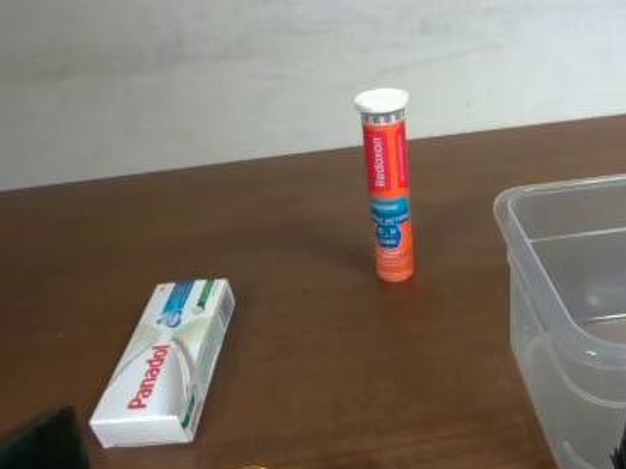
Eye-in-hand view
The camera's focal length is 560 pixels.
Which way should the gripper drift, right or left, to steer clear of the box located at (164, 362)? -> right
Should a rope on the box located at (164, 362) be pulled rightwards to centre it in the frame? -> yes
